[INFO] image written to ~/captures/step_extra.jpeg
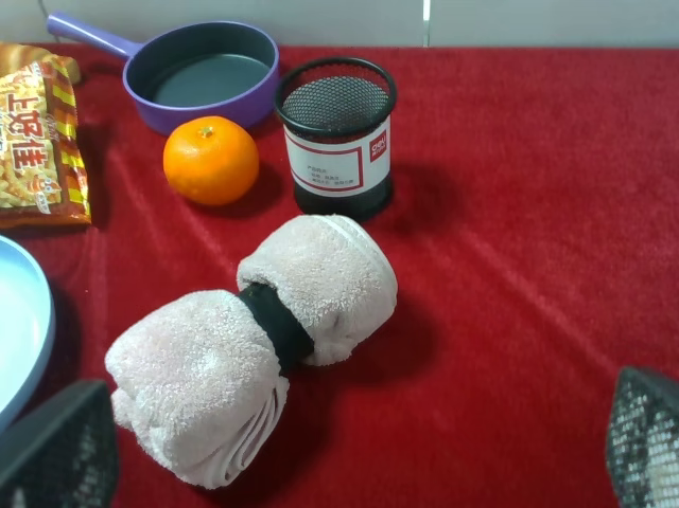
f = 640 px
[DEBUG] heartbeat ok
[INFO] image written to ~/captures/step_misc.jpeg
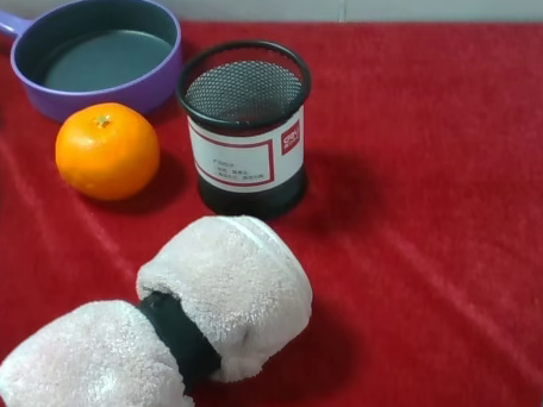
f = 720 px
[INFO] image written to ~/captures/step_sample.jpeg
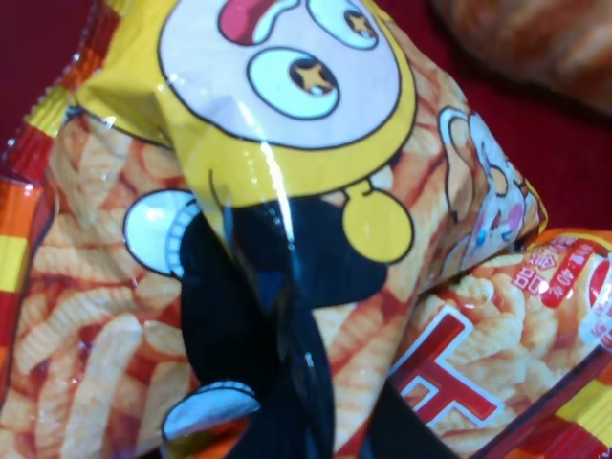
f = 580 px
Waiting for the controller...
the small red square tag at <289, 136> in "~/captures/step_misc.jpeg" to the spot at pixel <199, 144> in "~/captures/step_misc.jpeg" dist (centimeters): 6
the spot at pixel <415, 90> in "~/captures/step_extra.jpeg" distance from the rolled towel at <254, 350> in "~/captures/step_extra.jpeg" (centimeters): 35
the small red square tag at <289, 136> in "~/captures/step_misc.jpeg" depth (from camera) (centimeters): 47
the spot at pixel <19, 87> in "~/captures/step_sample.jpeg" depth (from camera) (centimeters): 20
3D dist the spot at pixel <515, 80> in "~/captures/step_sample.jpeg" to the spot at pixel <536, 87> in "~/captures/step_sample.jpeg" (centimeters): 1
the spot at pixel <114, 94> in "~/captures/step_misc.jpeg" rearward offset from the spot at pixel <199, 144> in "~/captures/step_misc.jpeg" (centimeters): 9
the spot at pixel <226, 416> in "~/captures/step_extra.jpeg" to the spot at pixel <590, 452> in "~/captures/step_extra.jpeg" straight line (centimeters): 21
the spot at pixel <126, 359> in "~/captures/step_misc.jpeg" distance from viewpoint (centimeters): 36
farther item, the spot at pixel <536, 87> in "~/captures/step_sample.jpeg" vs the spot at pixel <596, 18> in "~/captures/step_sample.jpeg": spot at pixel <536, 87> in "~/captures/step_sample.jpeg"
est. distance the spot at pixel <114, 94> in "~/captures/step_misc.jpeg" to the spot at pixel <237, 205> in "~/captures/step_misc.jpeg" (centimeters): 15
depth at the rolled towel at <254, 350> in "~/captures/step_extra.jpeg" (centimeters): 36
